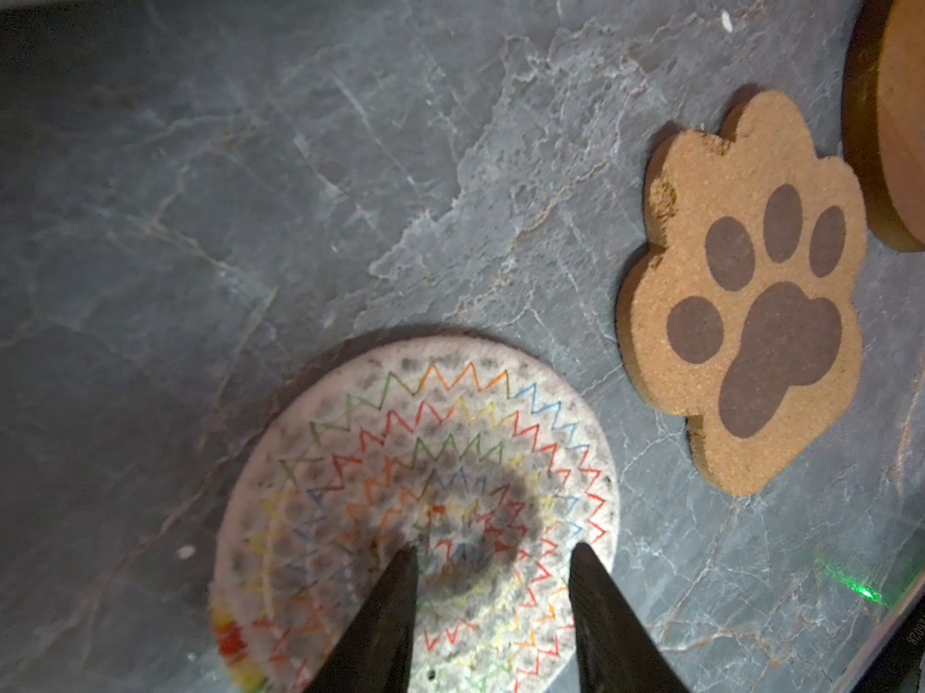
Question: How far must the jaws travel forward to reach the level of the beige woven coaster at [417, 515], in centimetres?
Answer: 0.6 centimetres

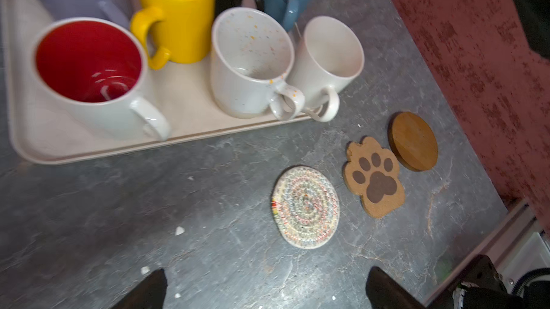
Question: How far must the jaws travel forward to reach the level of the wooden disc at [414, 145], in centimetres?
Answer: 28.8 centimetres

